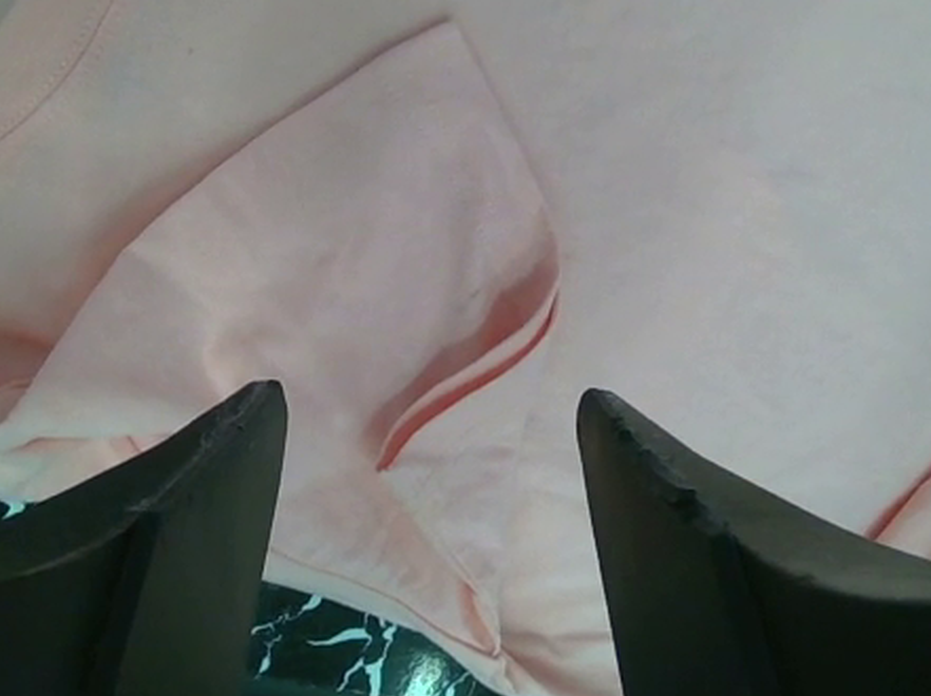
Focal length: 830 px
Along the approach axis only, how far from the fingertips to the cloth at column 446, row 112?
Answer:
About 0.126 m, forward only.
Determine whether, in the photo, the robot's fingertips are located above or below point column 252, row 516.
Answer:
The robot's fingertips appear above point column 252, row 516 in the photo.
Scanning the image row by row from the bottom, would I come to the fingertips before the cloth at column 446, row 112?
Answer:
Yes.
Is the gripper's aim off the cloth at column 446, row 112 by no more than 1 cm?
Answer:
No.
